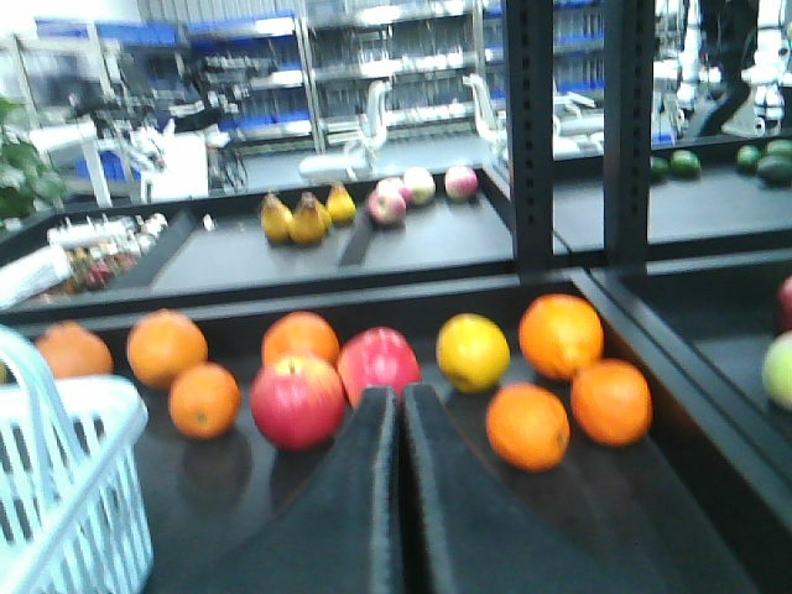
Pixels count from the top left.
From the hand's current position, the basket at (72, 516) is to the left.
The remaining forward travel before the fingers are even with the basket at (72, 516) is 19.2 centimetres.
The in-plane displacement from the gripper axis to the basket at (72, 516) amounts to 18.9 centimetres to the left and 19.0 centimetres down.
